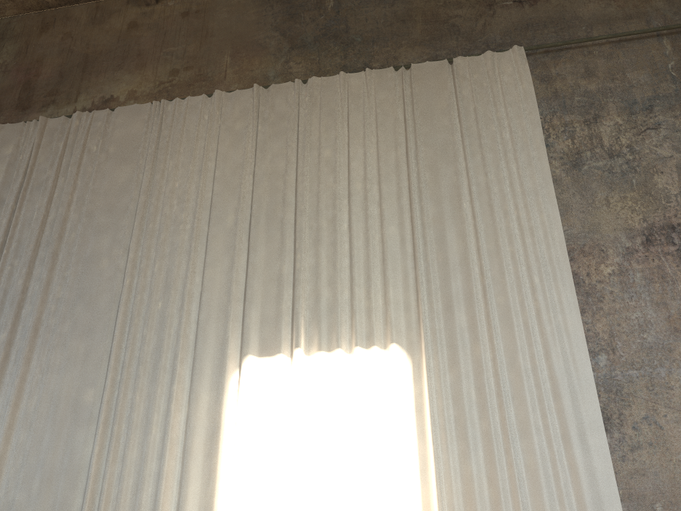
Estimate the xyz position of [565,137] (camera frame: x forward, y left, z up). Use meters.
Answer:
(8.07, -2.75, 1.42)

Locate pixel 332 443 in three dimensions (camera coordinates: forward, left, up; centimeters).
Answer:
(615, 8, -186)

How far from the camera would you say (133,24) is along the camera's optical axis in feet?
36.1

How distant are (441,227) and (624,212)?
2050mm

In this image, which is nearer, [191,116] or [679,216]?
[679,216]

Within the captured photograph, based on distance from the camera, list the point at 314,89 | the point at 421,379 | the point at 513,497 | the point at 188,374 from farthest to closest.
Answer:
the point at 314,89 → the point at 188,374 → the point at 421,379 → the point at 513,497

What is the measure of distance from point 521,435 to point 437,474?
35.4 inches

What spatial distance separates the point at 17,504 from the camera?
249 inches

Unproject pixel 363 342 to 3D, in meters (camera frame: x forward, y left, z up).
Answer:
(6.75, -0.25, -0.93)

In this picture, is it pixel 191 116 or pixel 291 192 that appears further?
pixel 191 116

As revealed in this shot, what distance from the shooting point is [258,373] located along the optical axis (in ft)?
22.1

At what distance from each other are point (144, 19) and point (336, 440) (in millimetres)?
8065

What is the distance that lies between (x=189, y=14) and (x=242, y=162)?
3.67 m

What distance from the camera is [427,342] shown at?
6557 mm

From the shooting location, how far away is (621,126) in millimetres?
8020

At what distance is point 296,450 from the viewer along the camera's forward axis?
6.10 meters

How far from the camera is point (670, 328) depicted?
21.0ft

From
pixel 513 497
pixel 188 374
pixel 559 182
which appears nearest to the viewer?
pixel 513 497

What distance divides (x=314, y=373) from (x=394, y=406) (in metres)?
0.94

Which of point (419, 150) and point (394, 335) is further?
point (419, 150)

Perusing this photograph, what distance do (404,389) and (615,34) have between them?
18.5ft

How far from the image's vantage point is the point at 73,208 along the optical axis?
8662mm

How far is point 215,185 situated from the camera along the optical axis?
8381mm
